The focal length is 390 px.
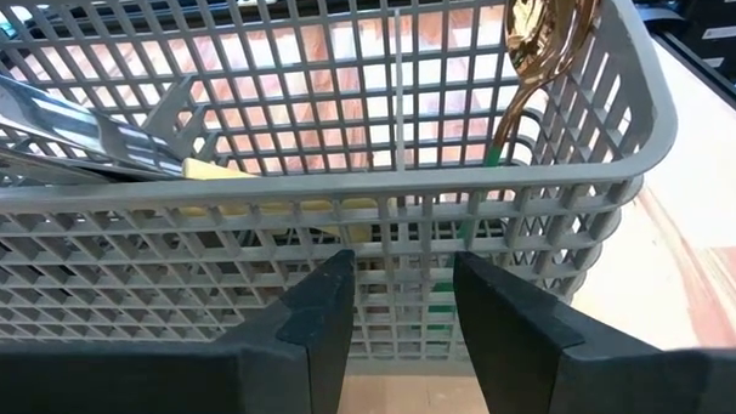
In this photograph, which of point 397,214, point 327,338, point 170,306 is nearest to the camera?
point 327,338

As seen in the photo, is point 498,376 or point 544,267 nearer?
point 498,376

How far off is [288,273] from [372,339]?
0.055 metres

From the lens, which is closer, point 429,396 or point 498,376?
point 498,376

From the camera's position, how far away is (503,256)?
123mm

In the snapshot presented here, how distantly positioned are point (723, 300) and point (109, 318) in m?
0.304

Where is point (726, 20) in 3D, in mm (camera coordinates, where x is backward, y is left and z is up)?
(-494, -452, 236)

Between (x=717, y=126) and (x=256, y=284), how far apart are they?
364 millimetres

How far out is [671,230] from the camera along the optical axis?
9.55 inches

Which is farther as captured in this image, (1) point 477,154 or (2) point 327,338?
(1) point 477,154

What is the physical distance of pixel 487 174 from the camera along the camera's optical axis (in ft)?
0.323

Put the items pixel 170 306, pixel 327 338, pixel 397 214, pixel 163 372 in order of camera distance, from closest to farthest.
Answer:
pixel 163 372 < pixel 327 338 < pixel 397 214 < pixel 170 306

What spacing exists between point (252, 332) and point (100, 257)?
108 millimetres

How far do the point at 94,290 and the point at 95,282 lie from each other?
1.7cm

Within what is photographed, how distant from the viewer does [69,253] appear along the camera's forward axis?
0.461 ft

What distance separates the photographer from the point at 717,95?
1.093 feet

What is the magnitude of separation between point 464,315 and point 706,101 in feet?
1.205

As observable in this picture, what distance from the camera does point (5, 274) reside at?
0.151 meters

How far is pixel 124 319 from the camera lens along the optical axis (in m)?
0.170

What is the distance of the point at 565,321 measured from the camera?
2.61 inches

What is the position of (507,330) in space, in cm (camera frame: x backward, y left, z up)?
(-7.4, -2.6, -2.3)

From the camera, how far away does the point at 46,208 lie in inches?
4.31

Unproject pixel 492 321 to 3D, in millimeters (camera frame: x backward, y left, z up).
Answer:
(-80, -25, -23)
